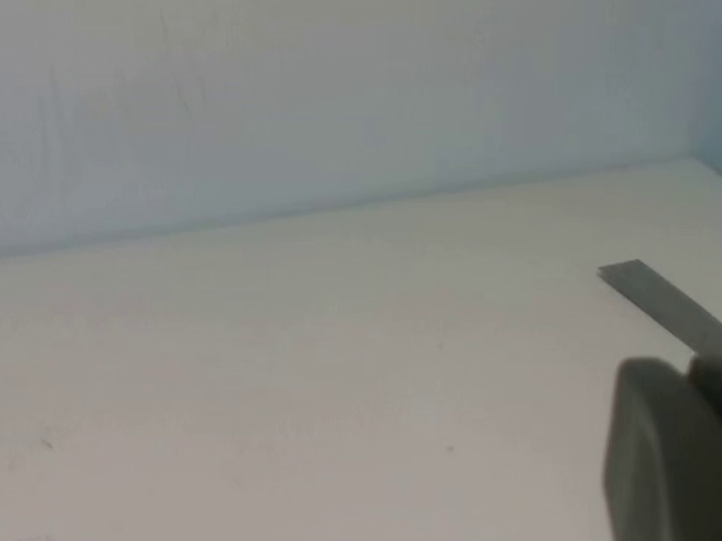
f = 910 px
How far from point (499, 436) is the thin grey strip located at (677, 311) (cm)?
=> Around 17.0 cm.
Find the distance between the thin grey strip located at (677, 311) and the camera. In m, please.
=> Maybe 0.582 m.
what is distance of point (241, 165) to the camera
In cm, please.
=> Around 72.1 cm.
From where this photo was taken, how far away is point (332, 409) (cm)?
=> I'd estimate 52.2 cm.
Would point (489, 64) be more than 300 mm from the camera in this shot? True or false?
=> true
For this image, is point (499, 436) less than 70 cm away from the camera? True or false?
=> true
